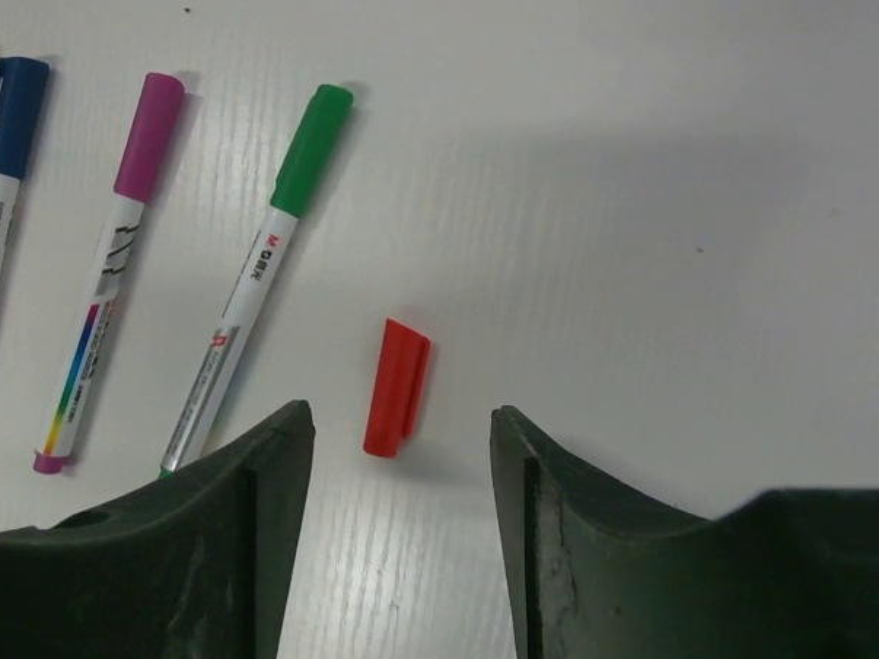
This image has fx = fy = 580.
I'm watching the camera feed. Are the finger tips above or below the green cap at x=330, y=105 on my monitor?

Below

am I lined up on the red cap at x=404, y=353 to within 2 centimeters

Yes

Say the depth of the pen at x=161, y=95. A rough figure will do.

19 centimeters

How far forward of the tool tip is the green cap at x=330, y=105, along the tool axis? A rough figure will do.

9 centimeters

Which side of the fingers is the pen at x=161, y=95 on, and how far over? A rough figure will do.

Left: 8 centimeters

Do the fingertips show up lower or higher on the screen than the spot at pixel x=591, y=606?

Higher

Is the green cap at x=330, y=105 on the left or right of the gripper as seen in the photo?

Left

